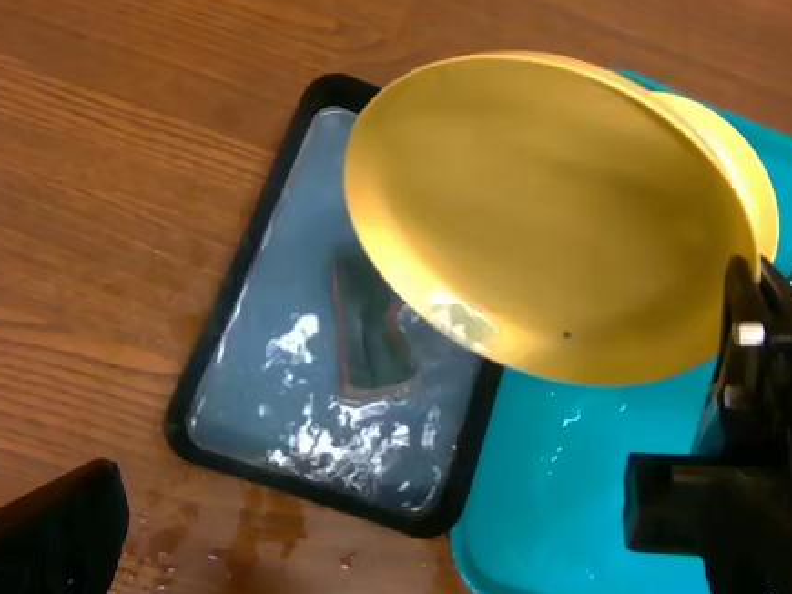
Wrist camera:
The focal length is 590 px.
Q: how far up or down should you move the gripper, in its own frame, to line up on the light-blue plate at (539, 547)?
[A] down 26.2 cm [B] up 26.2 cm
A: A
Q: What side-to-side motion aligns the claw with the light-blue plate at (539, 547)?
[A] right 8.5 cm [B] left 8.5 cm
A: A
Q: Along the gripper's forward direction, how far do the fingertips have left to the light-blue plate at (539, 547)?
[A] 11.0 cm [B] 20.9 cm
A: B
